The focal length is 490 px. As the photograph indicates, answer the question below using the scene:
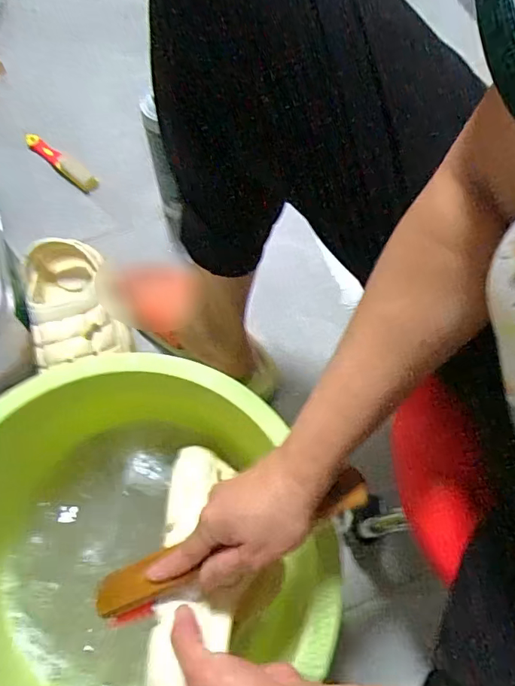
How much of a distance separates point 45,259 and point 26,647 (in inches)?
18.37

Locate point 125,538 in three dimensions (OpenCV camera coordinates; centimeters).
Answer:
(-14.9, 22.1, 55.2)

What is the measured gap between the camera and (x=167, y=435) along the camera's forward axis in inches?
22.48

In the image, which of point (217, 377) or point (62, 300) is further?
point (62, 300)

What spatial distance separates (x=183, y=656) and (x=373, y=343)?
25.7 cm

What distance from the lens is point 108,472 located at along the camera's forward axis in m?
0.575

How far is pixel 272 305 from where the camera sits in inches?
27.31

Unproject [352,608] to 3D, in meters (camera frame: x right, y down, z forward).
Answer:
(0.111, 0.311, 0.569)

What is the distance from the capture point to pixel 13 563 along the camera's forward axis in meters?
0.531

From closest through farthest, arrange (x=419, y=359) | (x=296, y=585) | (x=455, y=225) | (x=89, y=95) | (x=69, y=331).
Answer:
(x=455, y=225) < (x=419, y=359) < (x=296, y=585) < (x=69, y=331) < (x=89, y=95)

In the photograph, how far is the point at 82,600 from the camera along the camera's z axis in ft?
1.718

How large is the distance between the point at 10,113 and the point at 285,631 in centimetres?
90.4

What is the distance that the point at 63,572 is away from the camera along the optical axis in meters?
0.536

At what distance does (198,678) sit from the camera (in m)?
0.329

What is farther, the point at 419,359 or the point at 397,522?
the point at 397,522

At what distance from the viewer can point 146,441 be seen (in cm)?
57.5

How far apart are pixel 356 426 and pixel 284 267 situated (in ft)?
1.251

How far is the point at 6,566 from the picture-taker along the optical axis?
530 millimetres

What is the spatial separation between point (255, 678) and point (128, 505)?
0.928 feet

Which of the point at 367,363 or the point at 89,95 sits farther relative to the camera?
the point at 89,95

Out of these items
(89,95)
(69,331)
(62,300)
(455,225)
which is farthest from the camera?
(89,95)

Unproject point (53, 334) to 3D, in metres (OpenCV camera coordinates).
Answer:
(-0.244, -0.010, 0.585)

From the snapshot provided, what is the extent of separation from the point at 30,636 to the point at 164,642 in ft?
0.743
